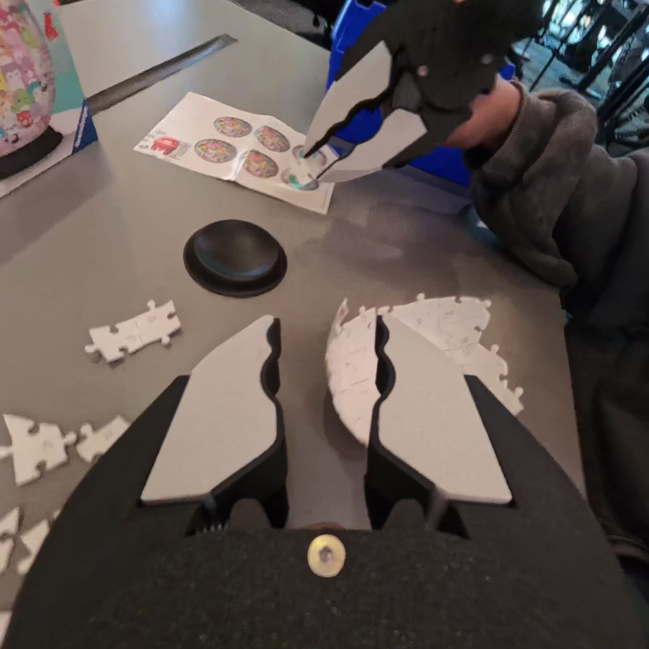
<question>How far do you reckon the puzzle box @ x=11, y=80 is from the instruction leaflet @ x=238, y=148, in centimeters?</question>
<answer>19.1</answer>
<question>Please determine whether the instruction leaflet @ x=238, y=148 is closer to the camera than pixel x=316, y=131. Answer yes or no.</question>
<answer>no</answer>
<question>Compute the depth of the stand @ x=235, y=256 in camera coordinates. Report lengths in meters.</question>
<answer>0.278</answer>
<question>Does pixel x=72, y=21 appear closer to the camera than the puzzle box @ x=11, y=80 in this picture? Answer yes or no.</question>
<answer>no</answer>
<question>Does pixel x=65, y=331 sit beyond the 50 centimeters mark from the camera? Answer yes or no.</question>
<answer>no</answer>
